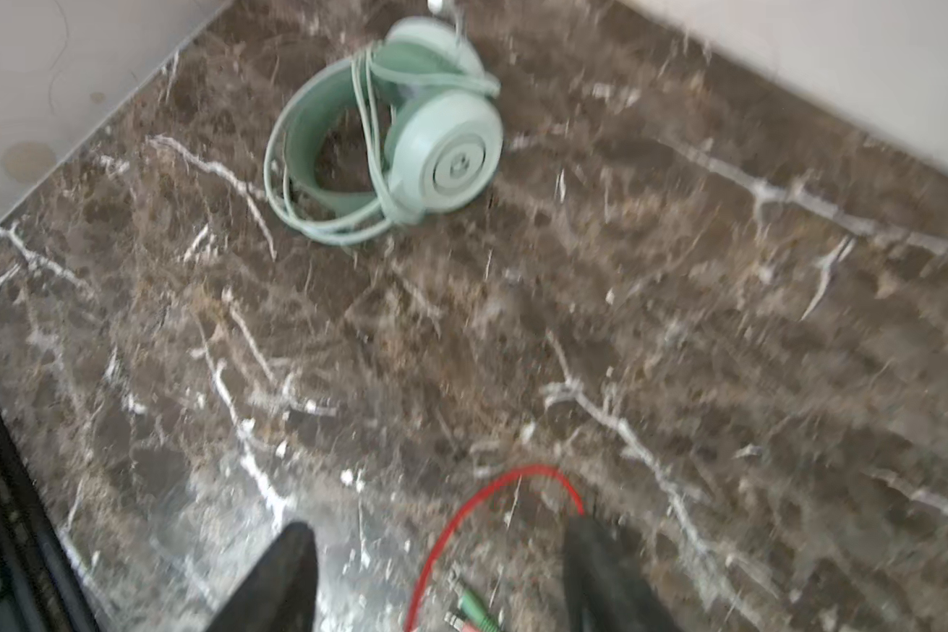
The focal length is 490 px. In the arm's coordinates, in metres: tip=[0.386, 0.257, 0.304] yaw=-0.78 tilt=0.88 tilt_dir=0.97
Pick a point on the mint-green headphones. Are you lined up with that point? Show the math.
Mint-green headphones: pixel (400, 147)
Going straight down, the gripper lands at: (522, 496)
Gap right in the picture ≈ -0.071 m
Gap up in the picture ≈ 0.237 m
Picture right, in the arm's axes = (cos(yaw), sin(yaw)) = (cos(-0.78), sin(-0.78)) = (0.711, -0.703)
Picture up, in the arm's axes = (-sin(yaw), cos(yaw)) = (0.703, 0.711)
Move = gap right × picture right + gap up × picture up = -0.071 × (0.711, -0.703) + 0.237 × (0.703, 0.711) = (0.116, 0.218) m
Target = tip + move = (0.386, 0.257) + (0.116, 0.218) = (0.502, 0.475) m
Length of the move = √(0.116² + 0.218²) = 0.247 m
Lined up (within 0.02 m)? 0.247 ≥ 0.02, so no
